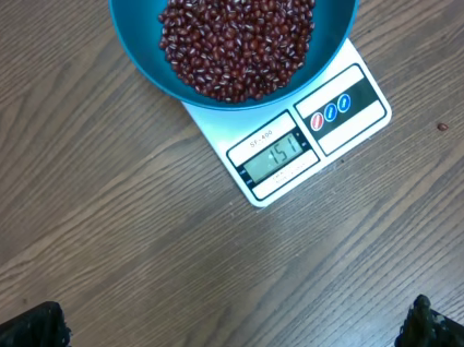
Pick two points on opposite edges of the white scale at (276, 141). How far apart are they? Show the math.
Actual size ≈ 15.3 cm
Opposite edges: (220, 158), (364, 62)
Size in pixels = √((364 − 220)² + (158 − 62)²) = 173 px
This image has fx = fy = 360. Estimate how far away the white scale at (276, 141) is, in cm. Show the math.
Distance from the camera = focal length × actual size / size in pixels = 360 × 15.3 / 173 = 31.8 cm
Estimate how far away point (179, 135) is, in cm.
34.2
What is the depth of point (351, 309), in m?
0.343
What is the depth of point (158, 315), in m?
0.349
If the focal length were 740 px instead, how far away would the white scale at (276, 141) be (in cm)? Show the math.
Distance from the camera = focal length × actual size / size in pixels = 740 × 15.3 / 173 = 65.4 cm
